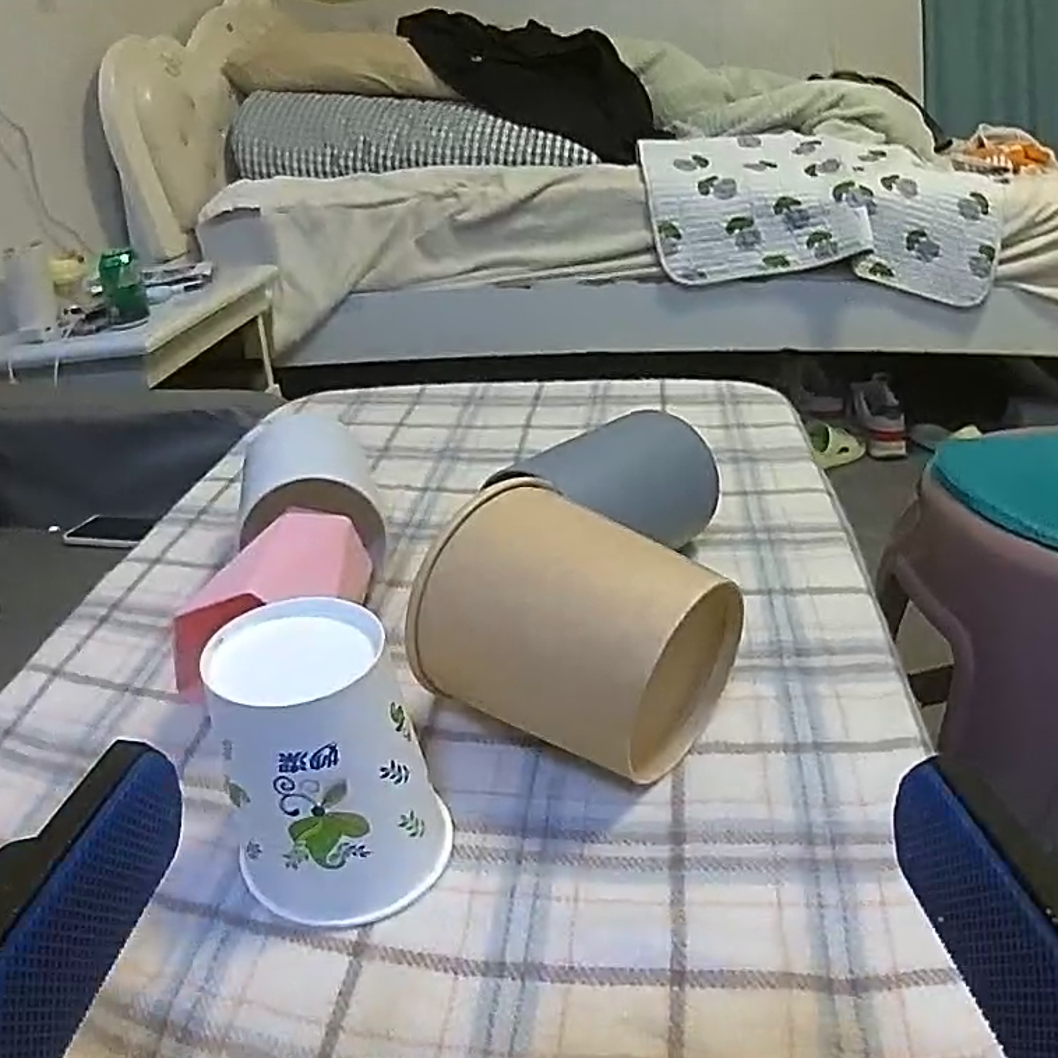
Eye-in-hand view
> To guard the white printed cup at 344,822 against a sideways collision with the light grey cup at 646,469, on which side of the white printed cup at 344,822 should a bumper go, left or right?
Right.
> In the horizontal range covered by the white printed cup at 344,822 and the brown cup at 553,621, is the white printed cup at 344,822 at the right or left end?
Left.
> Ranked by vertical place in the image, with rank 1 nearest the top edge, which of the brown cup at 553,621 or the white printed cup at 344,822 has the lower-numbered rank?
The brown cup.
